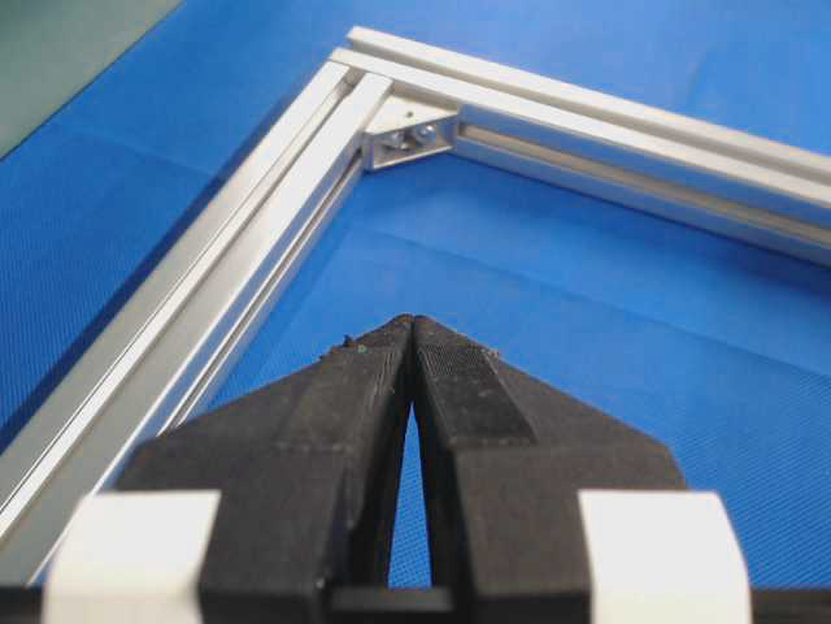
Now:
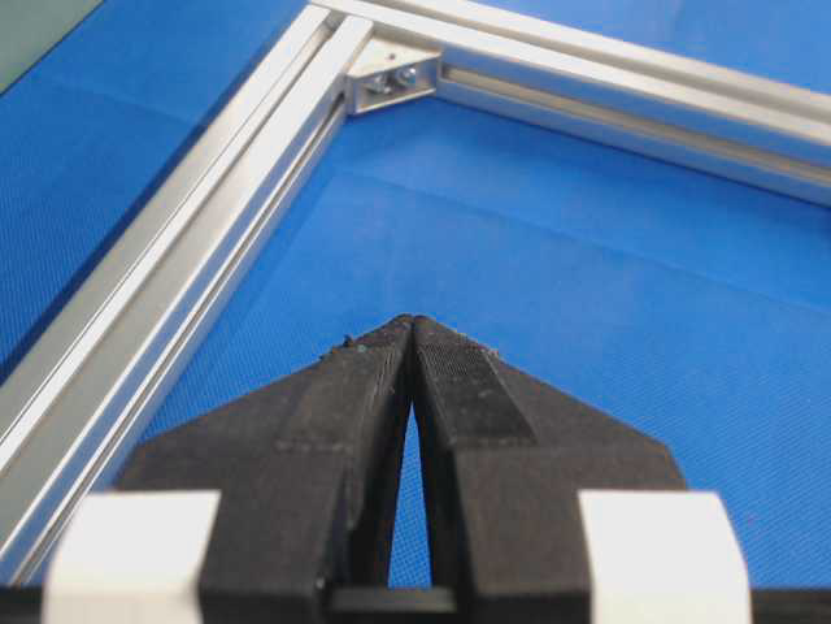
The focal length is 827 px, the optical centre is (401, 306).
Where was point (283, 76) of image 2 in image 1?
[303, 130]
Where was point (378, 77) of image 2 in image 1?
[395, 134]
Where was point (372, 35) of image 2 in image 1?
[390, 93]
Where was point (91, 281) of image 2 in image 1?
[104, 329]
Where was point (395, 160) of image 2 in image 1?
[412, 216]
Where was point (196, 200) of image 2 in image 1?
[213, 251]
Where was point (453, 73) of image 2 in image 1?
[471, 131]
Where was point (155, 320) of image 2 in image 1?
[167, 370]
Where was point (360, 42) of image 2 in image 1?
[378, 99]
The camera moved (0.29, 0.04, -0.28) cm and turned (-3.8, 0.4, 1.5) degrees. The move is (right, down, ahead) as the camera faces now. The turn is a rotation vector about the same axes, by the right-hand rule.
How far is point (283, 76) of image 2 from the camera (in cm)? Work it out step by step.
Match in image 1: (303, 130)
Lens distortion: small
With the camera's turn undone = (303, 130) rotated by (3.8, -0.4, -1.5) degrees = (290, 74)
Parallax in x = 290 - 283 = 7 px, too small to triangulate
Depth by eye ≈ 31.5 cm
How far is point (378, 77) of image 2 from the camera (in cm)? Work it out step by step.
Match in image 1: (395, 134)
Lens distortion: small
With the camera's turn undone = (395, 134) rotated by (3.8, -0.4, -1.5) degrees = (384, 76)
Parallax in x = 384 - 378 = 6 px, too small to triangulate
Depth by eye ≈ 31.9 cm
